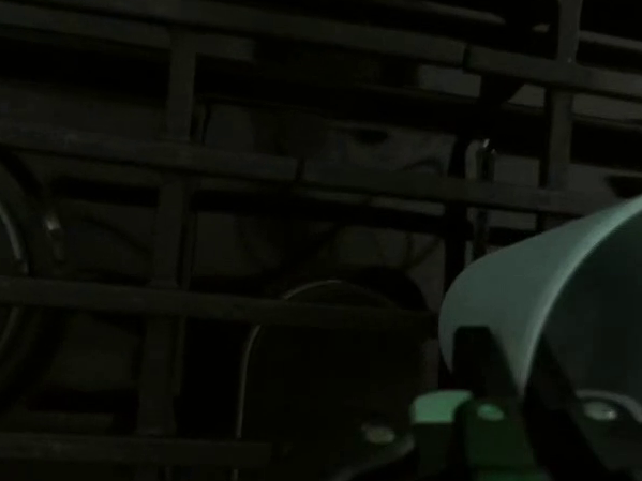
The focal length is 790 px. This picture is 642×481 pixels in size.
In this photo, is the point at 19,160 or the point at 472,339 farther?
the point at 19,160

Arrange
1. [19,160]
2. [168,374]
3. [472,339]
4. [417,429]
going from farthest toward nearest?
[19,160], [168,374], [472,339], [417,429]

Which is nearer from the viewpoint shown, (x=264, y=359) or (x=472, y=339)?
(x=472, y=339)

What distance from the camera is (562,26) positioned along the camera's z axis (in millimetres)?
316

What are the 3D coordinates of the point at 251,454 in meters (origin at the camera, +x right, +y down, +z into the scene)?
(-0.024, 0.075, 0.272)

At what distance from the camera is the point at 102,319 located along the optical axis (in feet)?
1.04

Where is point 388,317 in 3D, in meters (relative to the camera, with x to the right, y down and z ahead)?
(0.025, 0.029, 0.292)

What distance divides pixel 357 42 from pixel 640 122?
0.15 meters

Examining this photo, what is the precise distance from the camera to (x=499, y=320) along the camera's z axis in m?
0.16

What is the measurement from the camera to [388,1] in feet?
1.09

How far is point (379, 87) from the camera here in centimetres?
33.8

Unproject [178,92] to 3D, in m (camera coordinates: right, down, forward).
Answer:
(-0.050, -0.052, 0.283)

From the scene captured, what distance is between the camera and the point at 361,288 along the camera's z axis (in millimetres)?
337

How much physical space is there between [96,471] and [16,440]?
0.06 meters

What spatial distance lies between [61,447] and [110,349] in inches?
2.38

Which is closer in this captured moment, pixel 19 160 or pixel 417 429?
pixel 417 429

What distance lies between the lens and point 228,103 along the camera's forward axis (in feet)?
1.09

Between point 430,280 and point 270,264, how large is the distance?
0.231 ft

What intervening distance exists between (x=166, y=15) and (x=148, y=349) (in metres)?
0.12

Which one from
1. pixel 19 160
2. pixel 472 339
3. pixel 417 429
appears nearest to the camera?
pixel 417 429

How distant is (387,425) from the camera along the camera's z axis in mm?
121

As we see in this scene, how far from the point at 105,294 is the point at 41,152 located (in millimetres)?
51

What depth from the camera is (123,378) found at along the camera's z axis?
314mm
